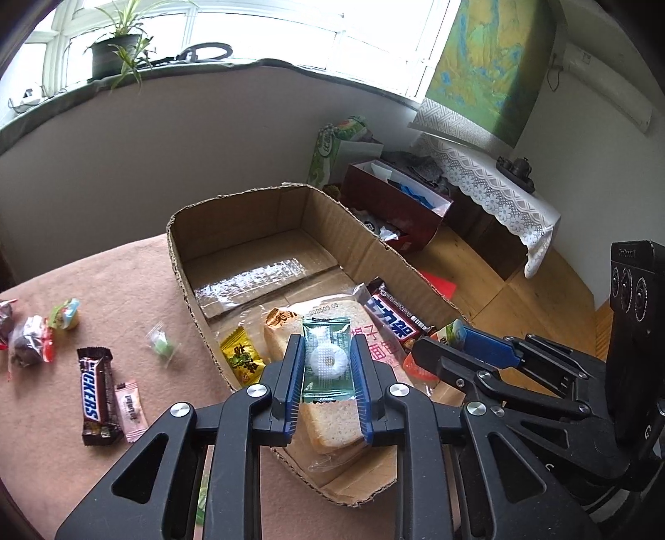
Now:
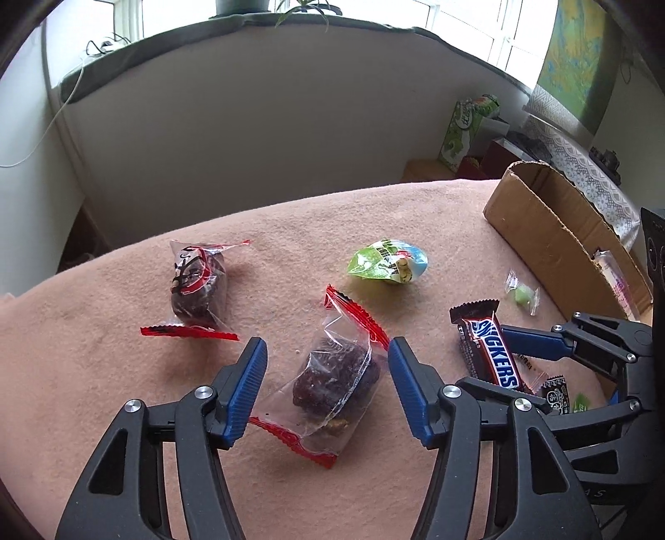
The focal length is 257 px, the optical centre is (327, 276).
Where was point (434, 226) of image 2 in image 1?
[120, 282]
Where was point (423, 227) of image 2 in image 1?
[110, 284]
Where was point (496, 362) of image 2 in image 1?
[85, 396]
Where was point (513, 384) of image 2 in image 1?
[95, 418]
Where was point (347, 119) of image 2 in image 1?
[194, 163]
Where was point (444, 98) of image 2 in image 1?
[303, 127]
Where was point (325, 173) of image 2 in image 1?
hidden
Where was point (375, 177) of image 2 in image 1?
hidden
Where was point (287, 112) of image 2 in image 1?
[138, 165]
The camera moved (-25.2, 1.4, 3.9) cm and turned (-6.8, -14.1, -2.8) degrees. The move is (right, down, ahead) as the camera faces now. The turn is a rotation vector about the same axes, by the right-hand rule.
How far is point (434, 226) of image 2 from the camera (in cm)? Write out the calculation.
Same point in image 1: (120, 282)
Lens distortion: too large to triangulate
Depth by eye ≈ 20.7 cm
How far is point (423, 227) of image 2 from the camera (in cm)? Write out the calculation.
Same point in image 1: (110, 284)
Lens distortion: too large to triangulate
Depth by eye ≈ 20.4 cm
